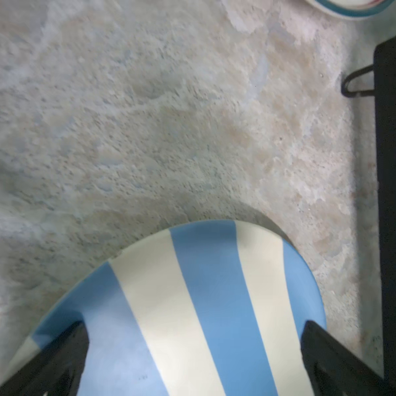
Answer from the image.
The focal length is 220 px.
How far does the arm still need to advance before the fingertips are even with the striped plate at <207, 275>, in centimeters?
2.9

